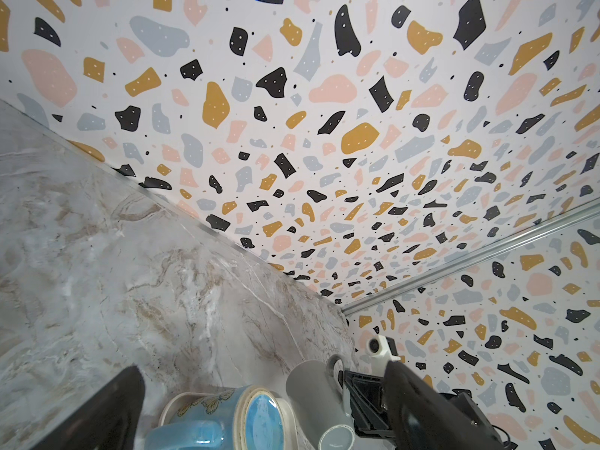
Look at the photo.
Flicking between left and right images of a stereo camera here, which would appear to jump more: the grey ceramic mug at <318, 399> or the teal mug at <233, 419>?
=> the teal mug
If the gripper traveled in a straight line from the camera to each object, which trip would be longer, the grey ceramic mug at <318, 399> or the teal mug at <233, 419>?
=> the grey ceramic mug
